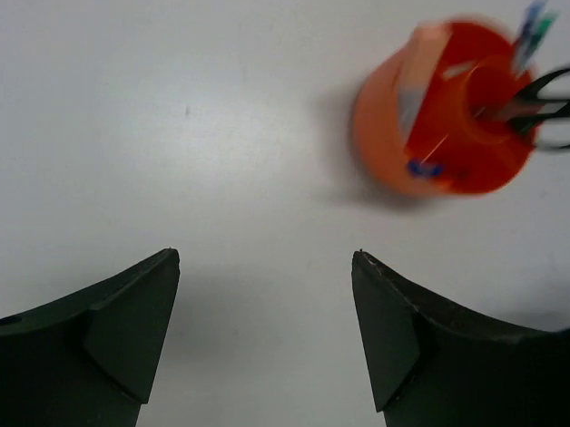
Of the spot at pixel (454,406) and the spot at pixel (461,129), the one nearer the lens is the spot at pixel (454,406).
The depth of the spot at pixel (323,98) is 361 mm.
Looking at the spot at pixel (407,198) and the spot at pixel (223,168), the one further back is the spot at pixel (407,198).
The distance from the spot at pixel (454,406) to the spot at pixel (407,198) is 344 mm.
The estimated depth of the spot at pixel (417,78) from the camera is 273 mm.
